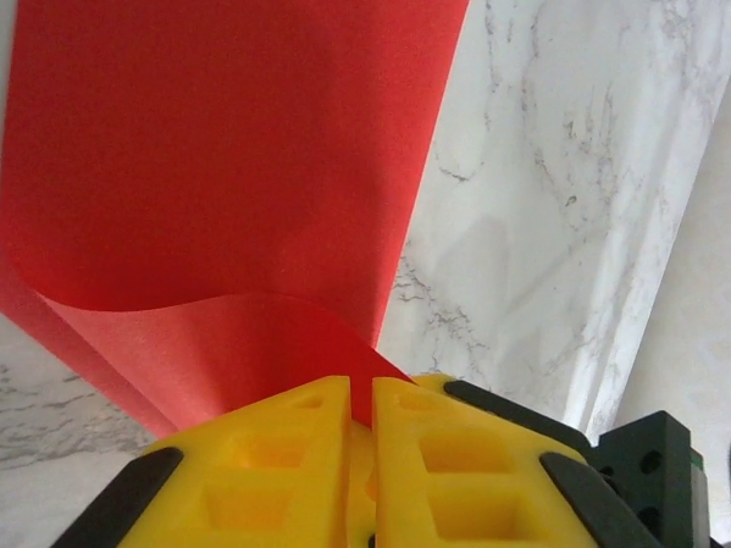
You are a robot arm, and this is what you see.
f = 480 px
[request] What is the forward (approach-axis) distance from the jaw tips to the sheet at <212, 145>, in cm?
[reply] 1.7 cm
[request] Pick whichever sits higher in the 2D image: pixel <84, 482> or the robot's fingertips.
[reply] the robot's fingertips
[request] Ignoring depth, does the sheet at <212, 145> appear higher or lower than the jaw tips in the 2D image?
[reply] higher
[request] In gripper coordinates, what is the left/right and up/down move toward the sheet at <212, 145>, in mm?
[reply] left by 28 mm / up by 47 mm
